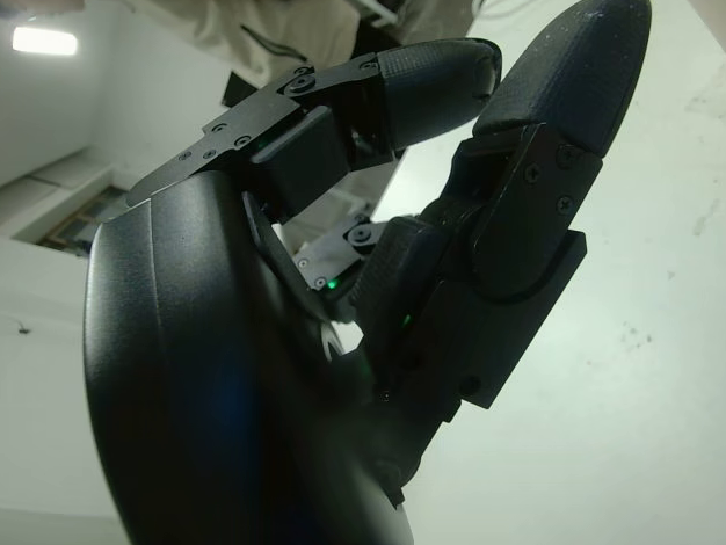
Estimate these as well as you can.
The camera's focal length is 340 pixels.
<question>Check whether the distance from the camera to point column 107, row 155 exceeds 2 metres.</question>
<answer>Yes</answer>
<question>Q: distance between point column 96, row 496 and point column 125, row 31? Tell me briefly.</question>
<answer>Point column 96, row 496 and point column 125, row 31 sit about 2.76 metres from each other.</answer>
<question>camera to point column 692, row 60 distance pls
Tell me briefly.</question>
<answer>Measured from the camera, point column 692, row 60 is 0.21 metres away.</answer>
<question>how far is it point column 77, row 120 to point column 107, row 155
Tell me briefly.</question>
<answer>distance from point column 77, row 120 to point column 107, row 155 is roughly 0.36 metres</answer>
